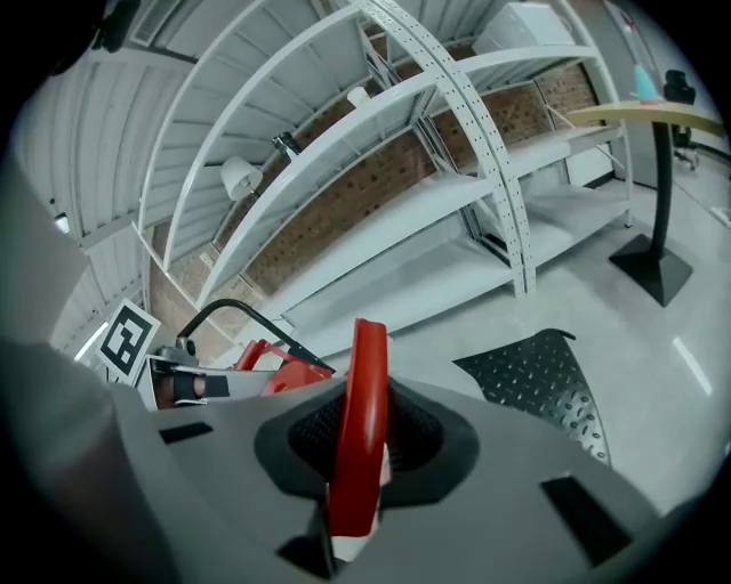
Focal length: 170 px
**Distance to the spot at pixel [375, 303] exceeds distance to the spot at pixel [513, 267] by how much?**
about 52.8 cm

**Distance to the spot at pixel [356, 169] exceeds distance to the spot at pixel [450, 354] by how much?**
about 25.3 cm

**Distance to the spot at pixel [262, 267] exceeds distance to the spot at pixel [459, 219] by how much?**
about 46.3 cm

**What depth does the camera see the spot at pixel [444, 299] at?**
about 82.3 cm

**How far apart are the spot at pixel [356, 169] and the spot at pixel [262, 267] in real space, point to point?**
about 127.9 cm

